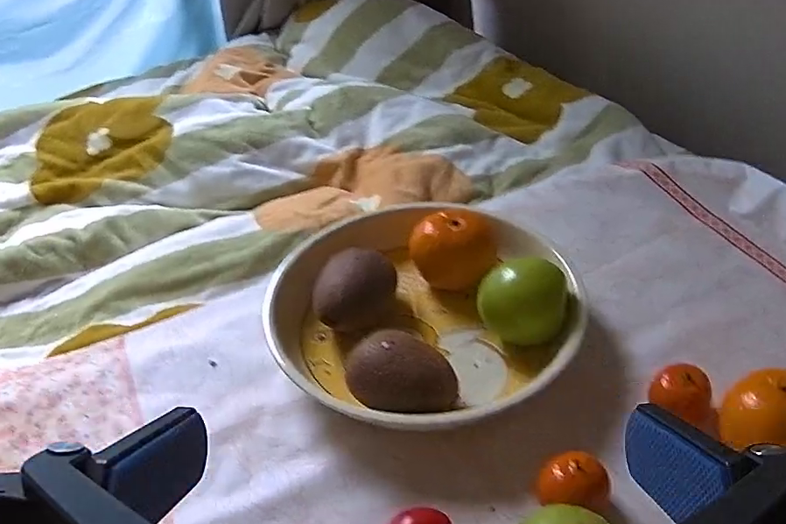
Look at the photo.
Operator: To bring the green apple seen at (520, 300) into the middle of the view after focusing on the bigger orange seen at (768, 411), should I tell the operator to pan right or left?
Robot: Left
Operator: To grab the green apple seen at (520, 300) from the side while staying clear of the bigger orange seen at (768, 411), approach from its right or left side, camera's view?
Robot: Left
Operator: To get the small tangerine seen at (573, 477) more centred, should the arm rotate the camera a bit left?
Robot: No
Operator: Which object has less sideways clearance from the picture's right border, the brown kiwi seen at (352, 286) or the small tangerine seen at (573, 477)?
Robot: The small tangerine
